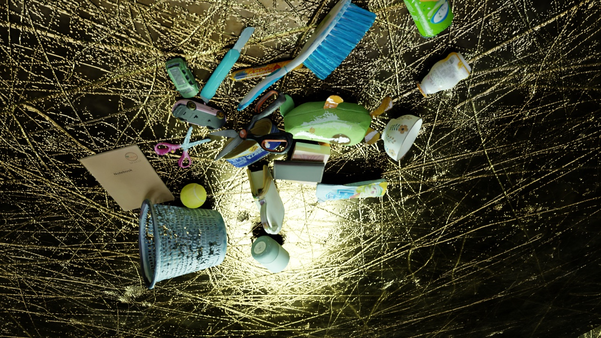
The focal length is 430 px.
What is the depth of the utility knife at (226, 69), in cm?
87.9
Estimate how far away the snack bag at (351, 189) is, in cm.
117.2
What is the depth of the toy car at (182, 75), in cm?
88.1
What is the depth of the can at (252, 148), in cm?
99.9
